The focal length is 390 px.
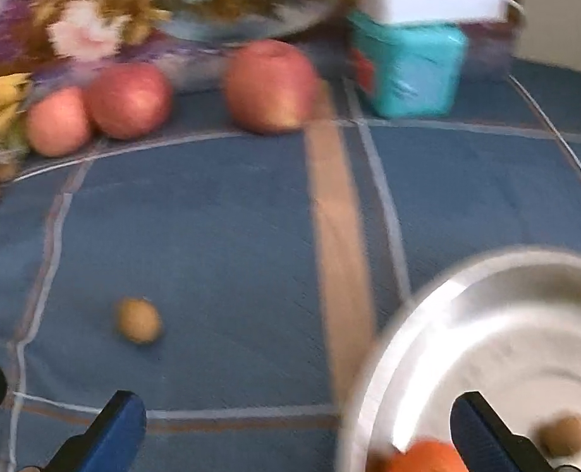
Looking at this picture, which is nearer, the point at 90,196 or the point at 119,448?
the point at 119,448

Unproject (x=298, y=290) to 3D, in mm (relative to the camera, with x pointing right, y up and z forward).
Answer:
(4, -31, 224)

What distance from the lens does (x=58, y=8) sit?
30.4 centimetres

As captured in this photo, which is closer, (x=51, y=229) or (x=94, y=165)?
(x=51, y=229)

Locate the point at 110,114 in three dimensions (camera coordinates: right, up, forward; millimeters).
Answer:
(-162, 115, 317)

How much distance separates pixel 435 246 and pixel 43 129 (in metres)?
0.361

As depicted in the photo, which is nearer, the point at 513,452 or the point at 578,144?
the point at 513,452

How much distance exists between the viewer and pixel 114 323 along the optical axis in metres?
0.222

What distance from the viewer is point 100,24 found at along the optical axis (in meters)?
0.326

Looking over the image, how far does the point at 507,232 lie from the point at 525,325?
0.069 metres

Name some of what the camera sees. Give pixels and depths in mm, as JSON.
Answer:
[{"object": "brown round fruit", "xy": [566, 433], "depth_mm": 141}]

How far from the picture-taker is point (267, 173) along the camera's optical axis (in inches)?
11.29

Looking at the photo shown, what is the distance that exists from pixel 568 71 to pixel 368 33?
0.375 m

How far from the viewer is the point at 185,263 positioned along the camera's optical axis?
24.4 centimetres

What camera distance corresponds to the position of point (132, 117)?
12.60 inches

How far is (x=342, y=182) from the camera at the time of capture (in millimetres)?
272

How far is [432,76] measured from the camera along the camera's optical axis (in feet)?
0.991

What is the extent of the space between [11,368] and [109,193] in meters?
0.158
